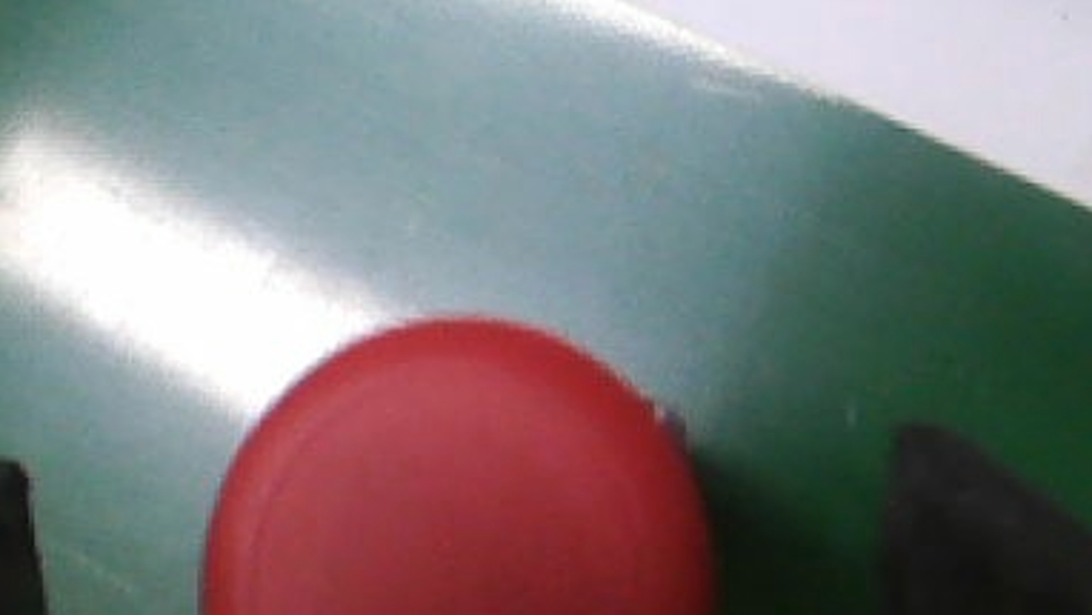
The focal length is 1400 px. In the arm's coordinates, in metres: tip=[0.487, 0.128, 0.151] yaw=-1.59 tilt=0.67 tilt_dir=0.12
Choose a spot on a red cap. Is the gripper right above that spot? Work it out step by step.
Red cap: at (461, 590)
Spot straight below the gripper: (481, 557)
Offset right in the picture ≈ 0.000 m
Offset up in the picture ≈ -0.003 m
Picture right, in the arm's axes = (cos(yaw), sin(yaw)) = (cos(-1.59), sin(-1.59)) = (-0.019, -1.000)
Picture up, in the arm's axes = (-sin(yaw), cos(yaw)) = (1.000, -0.019)
Move = offset right × picture right + offset up × picture up = 0.000 × (-0.019, -1.000) + (-0.003) × (1.000, -0.019) = (-0.003, 0.000) m
Target = tip + move = (0.487, 0.128) + (-0.003, 0.000) = (0.484, 0.128) m
Distance to move = √((-0.003)² + 0.000²) = 0.003 m
Lined up (within 0.02 m)? 0.003 < 0.02, so yes
